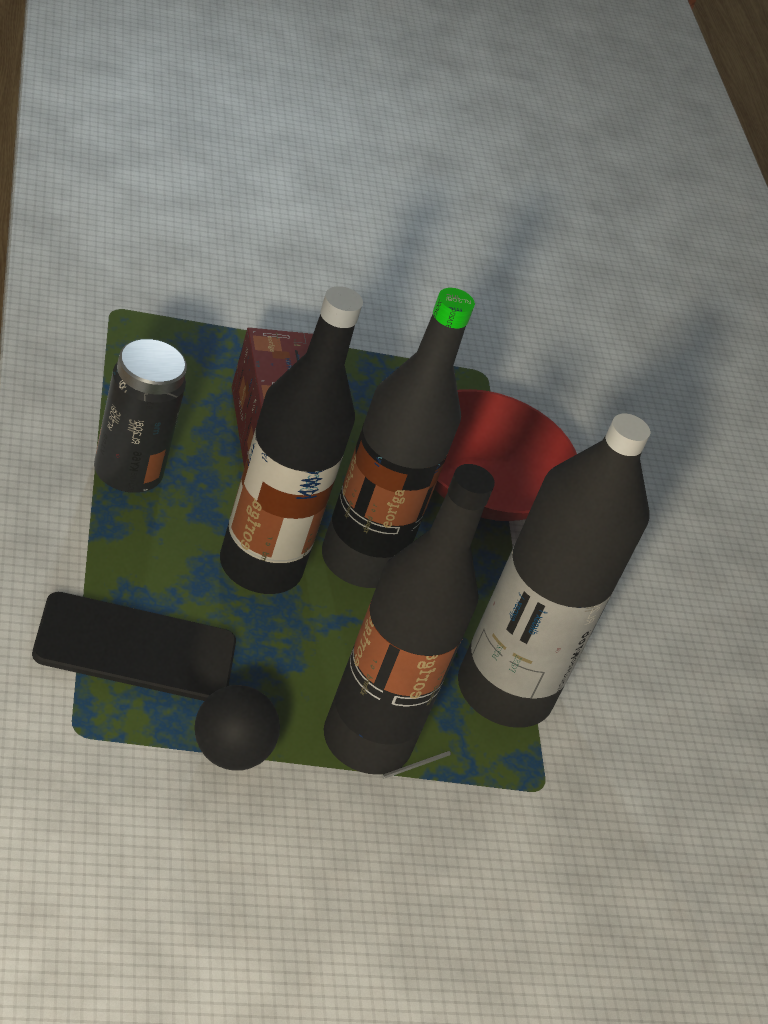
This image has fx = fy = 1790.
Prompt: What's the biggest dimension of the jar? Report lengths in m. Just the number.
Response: 0.14

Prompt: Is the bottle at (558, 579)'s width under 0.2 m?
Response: yes

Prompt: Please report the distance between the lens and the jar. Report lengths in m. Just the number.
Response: 1.53

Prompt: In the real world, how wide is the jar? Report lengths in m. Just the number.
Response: 0.06

